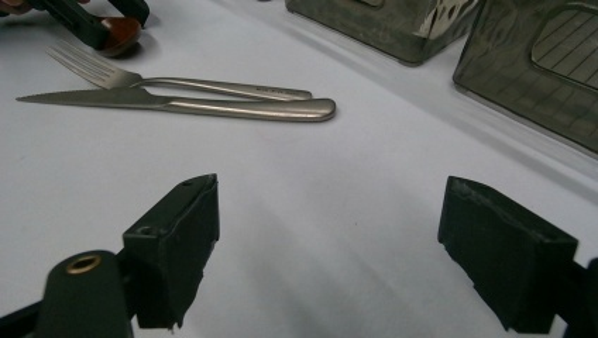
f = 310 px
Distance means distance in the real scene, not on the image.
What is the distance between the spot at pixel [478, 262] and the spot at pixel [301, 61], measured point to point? ~193 millimetres
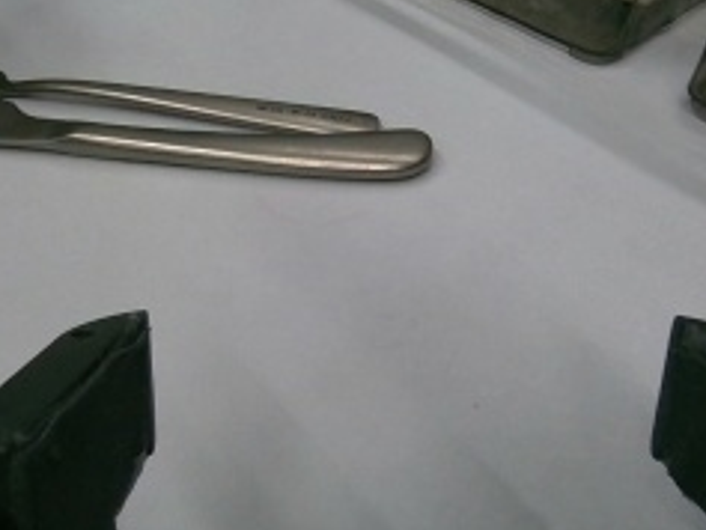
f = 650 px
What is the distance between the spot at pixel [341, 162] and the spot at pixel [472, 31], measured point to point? ~87 millimetres
